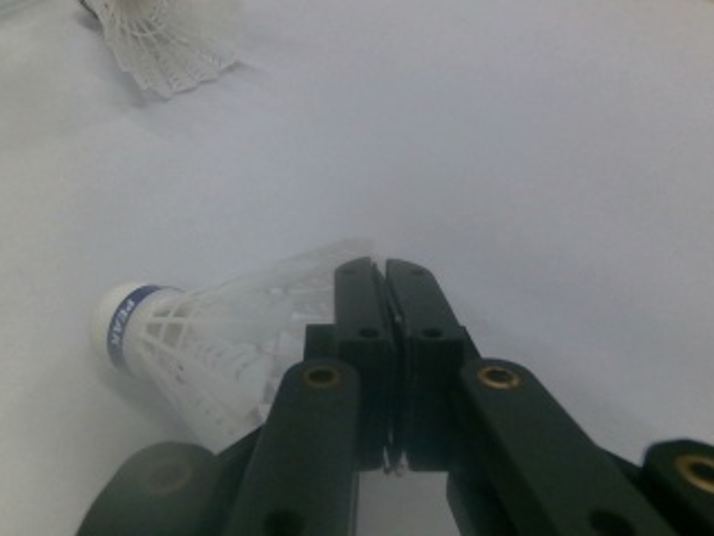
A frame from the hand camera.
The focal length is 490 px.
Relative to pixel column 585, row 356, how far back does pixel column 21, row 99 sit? Approximately 2.6 in
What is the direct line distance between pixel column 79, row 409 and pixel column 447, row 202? Approximately 5.5 in
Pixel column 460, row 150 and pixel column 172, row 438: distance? Approximately 6.0 in
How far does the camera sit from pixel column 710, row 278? Approximately 6.6 in
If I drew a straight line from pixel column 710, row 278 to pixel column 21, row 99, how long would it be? Approximately 11.4 in
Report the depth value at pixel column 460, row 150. Approximately 8.0 in
